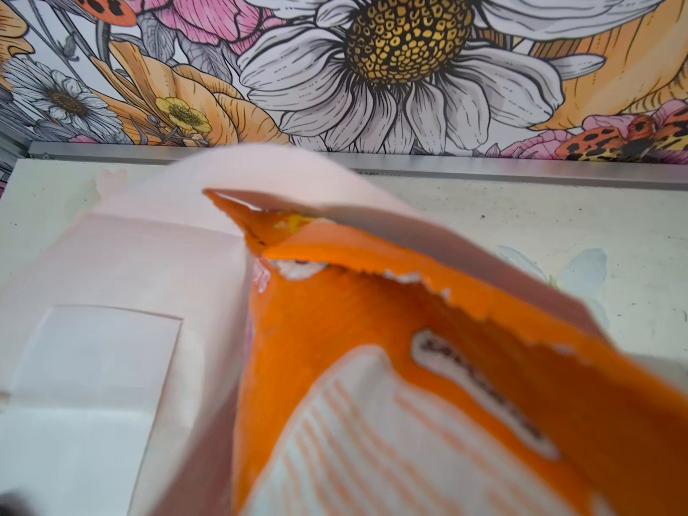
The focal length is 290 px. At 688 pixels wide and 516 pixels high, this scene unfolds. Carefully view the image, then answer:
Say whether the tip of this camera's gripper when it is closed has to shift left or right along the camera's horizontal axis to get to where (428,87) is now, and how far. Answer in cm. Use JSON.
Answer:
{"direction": "right", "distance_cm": 8.5}

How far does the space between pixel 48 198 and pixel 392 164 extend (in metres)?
0.51

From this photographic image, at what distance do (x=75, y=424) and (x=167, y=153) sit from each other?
16.90 inches

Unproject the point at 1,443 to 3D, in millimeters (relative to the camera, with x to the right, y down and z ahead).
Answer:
(-109, 55, 87)

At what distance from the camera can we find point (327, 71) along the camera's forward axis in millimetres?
291

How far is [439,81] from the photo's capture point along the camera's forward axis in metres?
0.28

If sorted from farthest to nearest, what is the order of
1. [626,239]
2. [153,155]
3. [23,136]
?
[23,136], [153,155], [626,239]

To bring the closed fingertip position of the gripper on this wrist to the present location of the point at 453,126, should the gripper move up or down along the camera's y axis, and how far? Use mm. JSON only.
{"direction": "up", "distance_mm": 191}

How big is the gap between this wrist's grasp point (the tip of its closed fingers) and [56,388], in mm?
97

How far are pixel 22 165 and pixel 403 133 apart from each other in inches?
23.17

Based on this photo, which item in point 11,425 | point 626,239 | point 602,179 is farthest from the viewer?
point 602,179

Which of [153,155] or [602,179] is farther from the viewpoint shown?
[153,155]

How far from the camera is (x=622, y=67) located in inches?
9.75

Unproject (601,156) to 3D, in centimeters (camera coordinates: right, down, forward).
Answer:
(29.6, -10.8, 34.2)

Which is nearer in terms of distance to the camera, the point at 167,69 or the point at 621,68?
the point at 621,68

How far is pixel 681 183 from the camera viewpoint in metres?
0.32

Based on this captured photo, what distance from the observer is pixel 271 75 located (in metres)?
0.30

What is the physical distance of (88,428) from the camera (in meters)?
0.10

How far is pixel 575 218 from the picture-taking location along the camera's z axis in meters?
0.31

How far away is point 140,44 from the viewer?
29.5 centimetres

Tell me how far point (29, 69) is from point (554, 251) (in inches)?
24.69

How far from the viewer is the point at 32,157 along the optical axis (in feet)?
1.61

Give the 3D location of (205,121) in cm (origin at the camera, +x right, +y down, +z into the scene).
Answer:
(-18.2, -16.6, 38.7)

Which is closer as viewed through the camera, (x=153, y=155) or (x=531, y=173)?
(x=531, y=173)

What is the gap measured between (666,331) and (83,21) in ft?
2.01

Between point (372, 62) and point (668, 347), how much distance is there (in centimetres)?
36.8

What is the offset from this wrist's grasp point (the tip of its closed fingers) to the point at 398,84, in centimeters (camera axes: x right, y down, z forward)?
(5.5, -21.3, 19.9)
